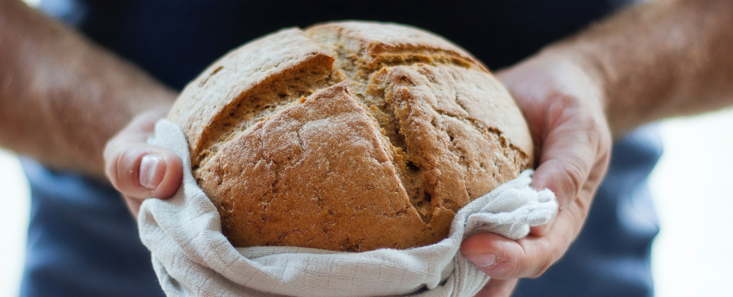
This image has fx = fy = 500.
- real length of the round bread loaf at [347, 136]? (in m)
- It comes to about 0.185m.
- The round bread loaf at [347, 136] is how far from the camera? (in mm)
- Estimated at 257mm.
